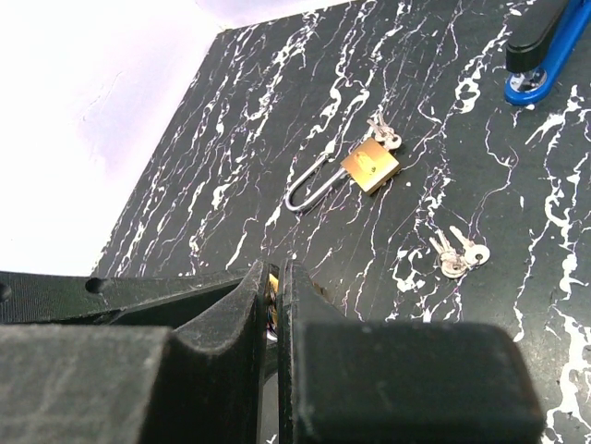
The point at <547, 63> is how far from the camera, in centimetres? 32.1 centimetres.
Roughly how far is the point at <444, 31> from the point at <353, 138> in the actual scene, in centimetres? 16.1 centimetres.
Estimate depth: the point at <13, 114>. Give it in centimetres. 57.1 centimetres.
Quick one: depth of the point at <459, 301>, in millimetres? 297 millimetres.
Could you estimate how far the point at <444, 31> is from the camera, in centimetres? 41.9 centimetres.
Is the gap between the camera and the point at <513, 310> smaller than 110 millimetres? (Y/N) N.
